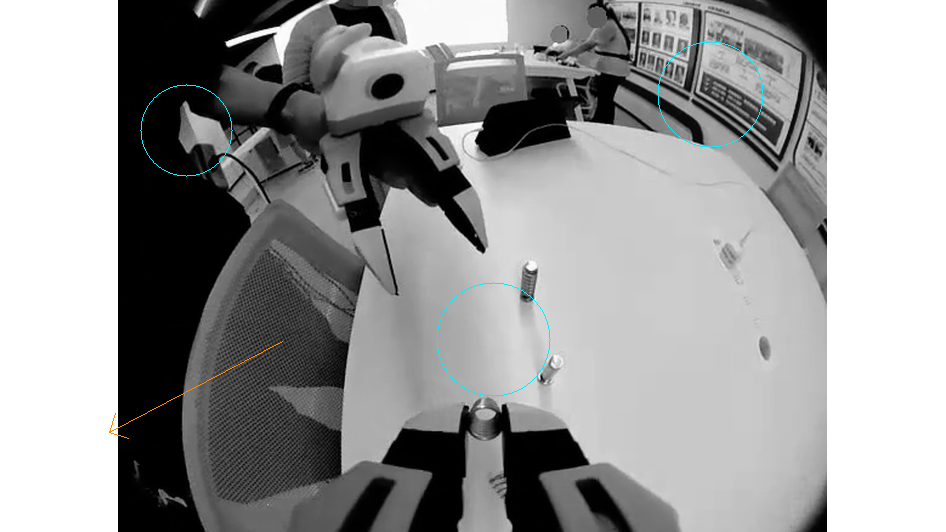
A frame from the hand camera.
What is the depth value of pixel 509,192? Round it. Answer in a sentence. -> The range from the camera to pixel 509,192 is 41 centimetres.
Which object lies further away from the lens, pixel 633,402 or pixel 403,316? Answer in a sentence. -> Between pixel 403,316 and pixel 633,402, the one that lies farther from the camera is pixel 403,316.
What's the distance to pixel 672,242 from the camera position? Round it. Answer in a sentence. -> Along the camera's viewing axis, pixel 672,242 is 31 centimetres out.
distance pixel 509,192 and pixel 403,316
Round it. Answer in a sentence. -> Going straight from pixel 509,192 to pixel 403,316 covers 26 centimetres.
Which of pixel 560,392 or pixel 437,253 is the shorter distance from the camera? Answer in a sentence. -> Of pixel 560,392 and pixel 437,253, the lower depth value goes to pixel 560,392.
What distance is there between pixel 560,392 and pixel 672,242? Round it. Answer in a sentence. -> The distance from pixel 560,392 to pixel 672,242 is 30 centimetres.
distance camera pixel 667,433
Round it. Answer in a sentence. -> Relative to the camera, pixel 667,433 sits at a depth of 16 centimetres.
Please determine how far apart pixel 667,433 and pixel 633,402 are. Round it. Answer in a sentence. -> A string stretched from pixel 667,433 to pixel 633,402 would measure 6 centimetres.
